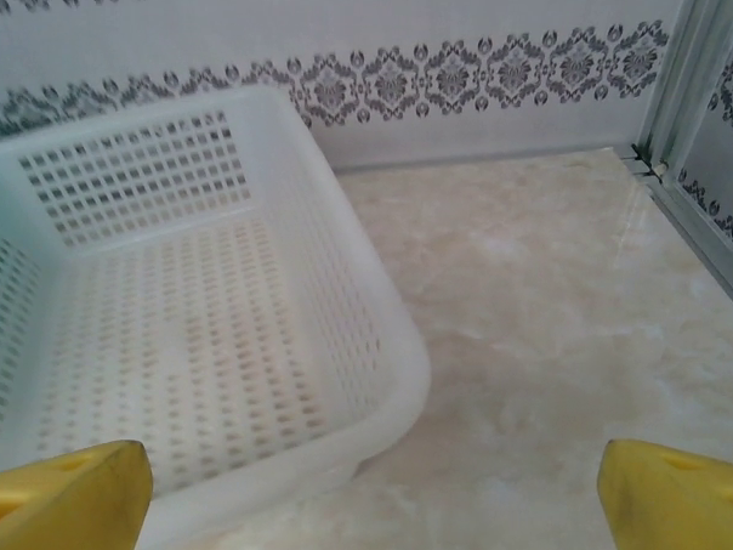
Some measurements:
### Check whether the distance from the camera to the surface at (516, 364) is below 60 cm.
yes

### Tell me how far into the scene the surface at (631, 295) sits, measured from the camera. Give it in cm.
33.5 cm

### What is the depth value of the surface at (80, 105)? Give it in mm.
471 mm

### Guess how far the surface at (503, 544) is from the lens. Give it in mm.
224 mm

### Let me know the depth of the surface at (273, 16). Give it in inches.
16.7 in

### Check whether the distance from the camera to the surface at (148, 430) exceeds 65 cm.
no

